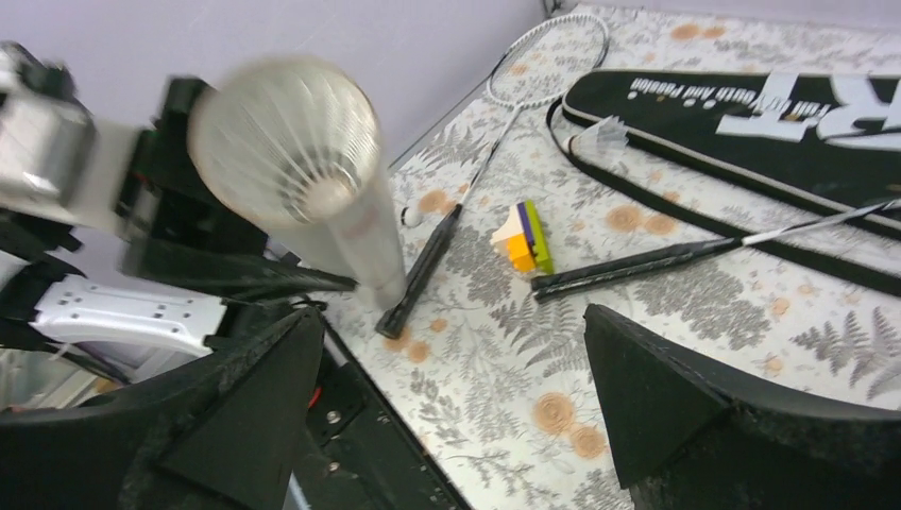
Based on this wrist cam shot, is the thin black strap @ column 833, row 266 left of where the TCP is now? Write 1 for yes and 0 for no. 0
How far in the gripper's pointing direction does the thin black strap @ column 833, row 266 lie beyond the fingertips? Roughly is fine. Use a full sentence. Only counting the approach direction, the thin black strap @ column 833, row 266 is forward of the fingertip plane by 7 inches.
